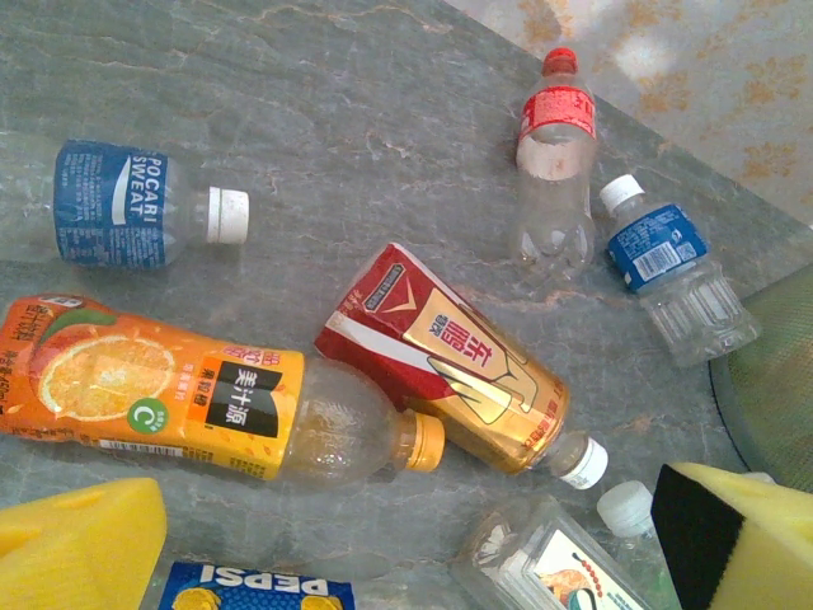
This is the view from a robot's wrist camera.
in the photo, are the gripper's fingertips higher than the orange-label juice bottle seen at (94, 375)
nope
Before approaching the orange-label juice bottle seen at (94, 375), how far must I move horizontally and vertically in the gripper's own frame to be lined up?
0.127 metres to the left, 0.041 metres down
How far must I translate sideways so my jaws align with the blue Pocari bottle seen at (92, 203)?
0.148 metres to the left
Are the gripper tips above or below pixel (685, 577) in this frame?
above
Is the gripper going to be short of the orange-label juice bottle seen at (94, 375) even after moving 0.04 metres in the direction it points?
yep
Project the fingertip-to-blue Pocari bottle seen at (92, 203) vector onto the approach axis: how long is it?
about 0.159 metres
